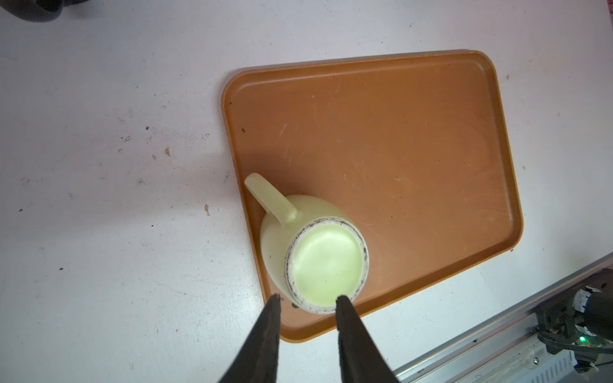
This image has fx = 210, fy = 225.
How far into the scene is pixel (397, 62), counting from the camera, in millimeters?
273 millimeters
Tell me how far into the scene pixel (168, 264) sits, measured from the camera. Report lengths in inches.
8.0 inches
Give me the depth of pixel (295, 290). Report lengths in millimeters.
130 millimeters
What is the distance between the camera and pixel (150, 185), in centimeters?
20.2 centimeters
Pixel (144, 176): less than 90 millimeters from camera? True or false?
false
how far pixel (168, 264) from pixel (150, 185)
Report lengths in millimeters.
72 millimeters
